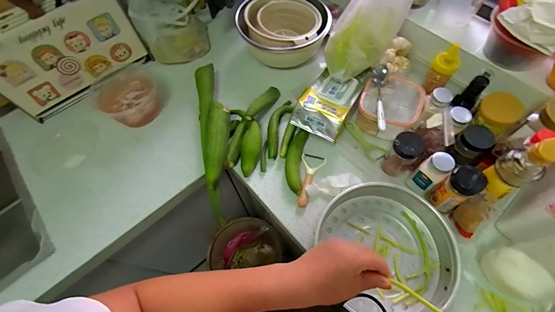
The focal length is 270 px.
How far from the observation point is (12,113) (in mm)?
784

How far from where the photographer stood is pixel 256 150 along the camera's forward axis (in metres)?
0.66

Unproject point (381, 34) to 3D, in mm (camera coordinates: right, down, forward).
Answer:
(232, -273, 616)

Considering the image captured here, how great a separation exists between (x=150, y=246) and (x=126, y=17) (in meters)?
0.62

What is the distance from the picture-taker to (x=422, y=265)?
0.56 m

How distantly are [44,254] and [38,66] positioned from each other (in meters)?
0.44

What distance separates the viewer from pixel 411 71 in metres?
0.78

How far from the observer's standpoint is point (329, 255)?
30.1cm

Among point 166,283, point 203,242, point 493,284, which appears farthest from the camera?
point 203,242

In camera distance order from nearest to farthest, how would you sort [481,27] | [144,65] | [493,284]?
[493,284] < [481,27] < [144,65]

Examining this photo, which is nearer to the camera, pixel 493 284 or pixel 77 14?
pixel 493 284

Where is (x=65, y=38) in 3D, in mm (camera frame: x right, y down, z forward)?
(-509, -284, 660)

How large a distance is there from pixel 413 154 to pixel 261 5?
1.897ft

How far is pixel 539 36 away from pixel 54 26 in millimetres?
1029

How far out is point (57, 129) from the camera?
770 mm

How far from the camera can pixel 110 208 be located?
0.66 meters

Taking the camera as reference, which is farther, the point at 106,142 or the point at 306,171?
the point at 106,142

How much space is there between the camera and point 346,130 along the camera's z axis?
704mm

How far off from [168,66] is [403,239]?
790 mm

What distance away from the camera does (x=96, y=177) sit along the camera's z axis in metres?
0.71

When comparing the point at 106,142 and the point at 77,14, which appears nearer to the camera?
the point at 77,14

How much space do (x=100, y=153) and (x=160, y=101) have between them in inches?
8.32

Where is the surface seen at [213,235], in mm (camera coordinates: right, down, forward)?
(-248, 309, 1063)
